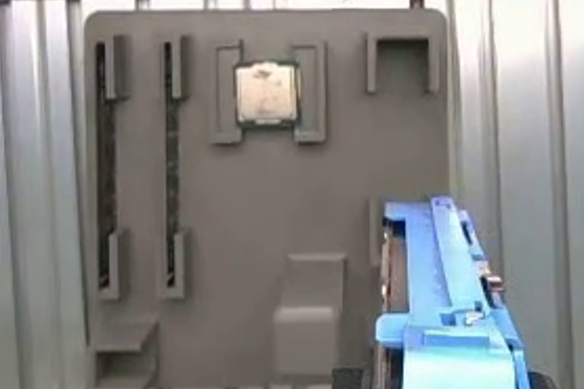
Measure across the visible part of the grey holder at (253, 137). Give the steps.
Physical size: about 21.6 cm
Edges: (266, 13), (266, 383)
Size in the image = 383 - 13 = 370 px
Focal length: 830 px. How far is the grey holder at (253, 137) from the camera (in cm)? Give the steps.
Depth = focal length * physical size / size in the image = 830 * 21.6 / 370 = 48.5 cm
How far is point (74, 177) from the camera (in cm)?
48.4
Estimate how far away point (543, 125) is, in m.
0.497
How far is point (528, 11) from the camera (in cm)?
49.5
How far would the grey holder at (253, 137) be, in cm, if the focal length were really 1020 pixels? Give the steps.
Depth = focal length * physical size / size in the image = 1020 * 21.6 / 370 = 59.5 cm
